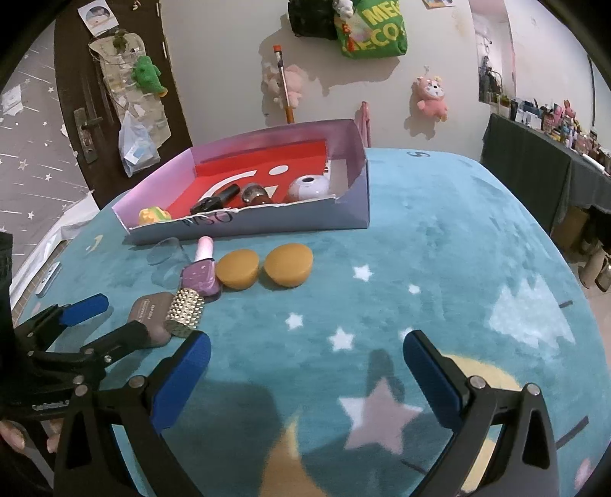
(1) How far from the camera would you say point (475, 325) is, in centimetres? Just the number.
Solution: 12.3
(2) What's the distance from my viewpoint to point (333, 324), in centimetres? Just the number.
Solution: 14.8
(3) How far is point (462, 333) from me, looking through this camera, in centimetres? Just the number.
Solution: 12.2
